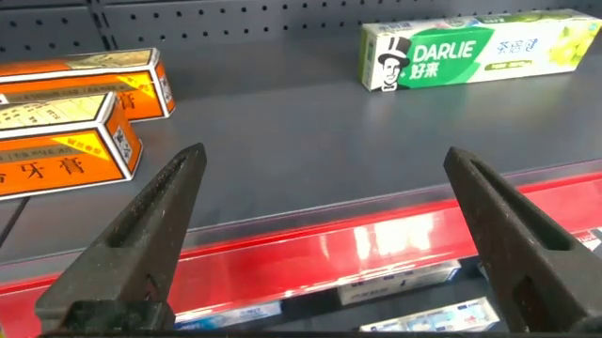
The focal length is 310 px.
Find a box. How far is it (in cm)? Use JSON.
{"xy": [439, 52], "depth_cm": 27.9}
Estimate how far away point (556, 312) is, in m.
0.07
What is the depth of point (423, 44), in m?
0.27
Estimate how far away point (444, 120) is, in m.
0.26
